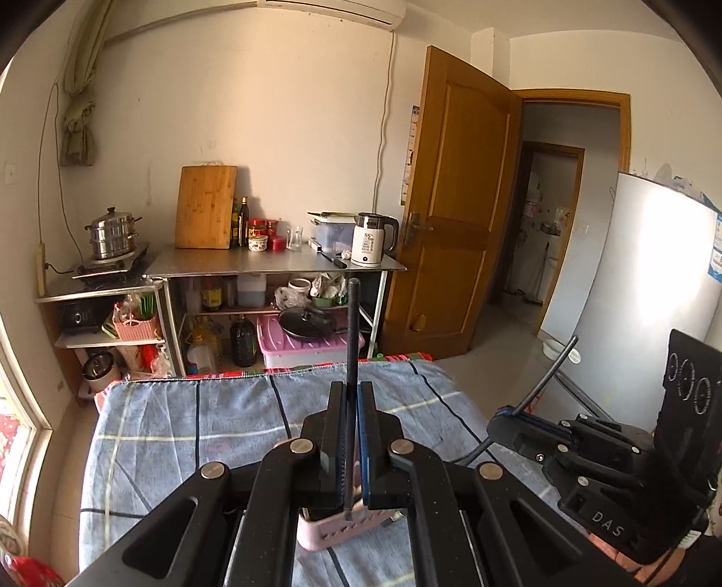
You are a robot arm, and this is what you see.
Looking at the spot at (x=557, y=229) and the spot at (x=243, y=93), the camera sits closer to the spot at (x=243, y=93).
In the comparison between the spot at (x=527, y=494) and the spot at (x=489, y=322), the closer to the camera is the spot at (x=527, y=494).
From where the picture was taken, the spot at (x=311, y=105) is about 133cm away.
